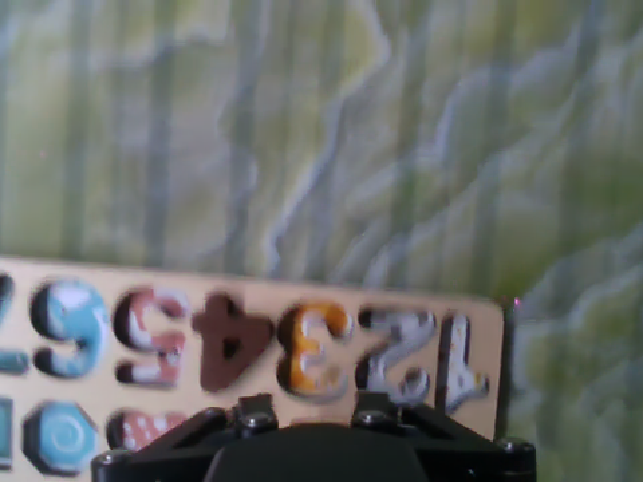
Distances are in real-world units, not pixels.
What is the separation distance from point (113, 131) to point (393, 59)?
0.456ft

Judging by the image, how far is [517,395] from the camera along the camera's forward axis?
0.297 m

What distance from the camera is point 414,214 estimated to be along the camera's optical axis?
0.959ft

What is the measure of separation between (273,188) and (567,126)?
14.3 cm

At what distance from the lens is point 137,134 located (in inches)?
11.54

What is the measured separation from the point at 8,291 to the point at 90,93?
103 mm

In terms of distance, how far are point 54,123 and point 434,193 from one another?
0.187m

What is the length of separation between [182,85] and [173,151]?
1.27 inches

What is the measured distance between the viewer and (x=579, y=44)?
284 millimetres

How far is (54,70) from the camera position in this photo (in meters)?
0.292

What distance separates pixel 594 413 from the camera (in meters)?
0.297

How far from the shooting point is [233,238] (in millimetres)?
296

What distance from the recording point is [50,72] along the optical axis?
29.2 centimetres

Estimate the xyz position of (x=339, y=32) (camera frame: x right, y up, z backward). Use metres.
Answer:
(0.009, 0.099, -0.287)

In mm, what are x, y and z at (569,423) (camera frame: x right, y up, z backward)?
(122, -90, -298)

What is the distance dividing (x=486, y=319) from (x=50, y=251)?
0.215 metres

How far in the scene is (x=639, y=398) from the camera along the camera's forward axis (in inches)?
11.65

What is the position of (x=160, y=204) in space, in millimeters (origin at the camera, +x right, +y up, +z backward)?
(-79, 18, -295)
